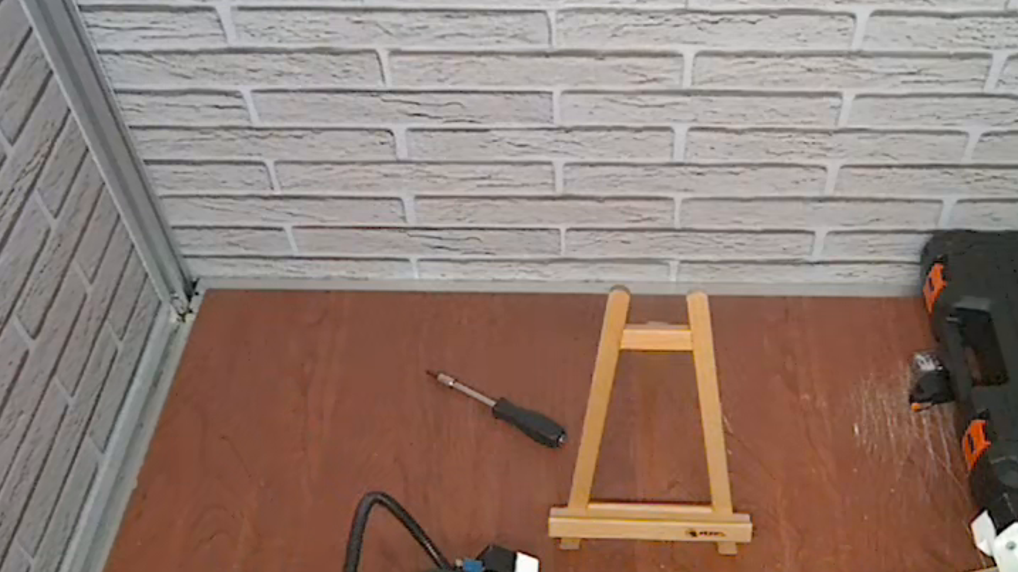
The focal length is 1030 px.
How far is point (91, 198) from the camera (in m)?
1.08
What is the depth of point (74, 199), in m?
1.04
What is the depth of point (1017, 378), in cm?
107.1
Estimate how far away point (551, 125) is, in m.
1.10
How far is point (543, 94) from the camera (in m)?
1.08
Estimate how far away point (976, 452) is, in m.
1.03
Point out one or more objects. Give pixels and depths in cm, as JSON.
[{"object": "black screwdriver", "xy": [538, 427], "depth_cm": 109.0}, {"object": "small black orange tool", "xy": [930, 385], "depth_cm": 113.1}]
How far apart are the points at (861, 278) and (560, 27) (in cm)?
49.3
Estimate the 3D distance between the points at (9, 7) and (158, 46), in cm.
13.5
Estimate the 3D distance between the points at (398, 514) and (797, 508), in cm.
41.9
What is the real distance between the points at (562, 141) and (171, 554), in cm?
58.4
